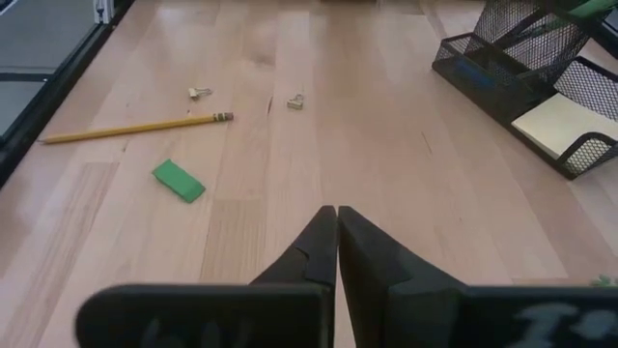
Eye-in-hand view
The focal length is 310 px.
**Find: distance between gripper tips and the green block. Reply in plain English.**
About 22.0 cm straight-line.

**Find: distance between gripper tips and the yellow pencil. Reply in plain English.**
About 25.8 cm straight-line.

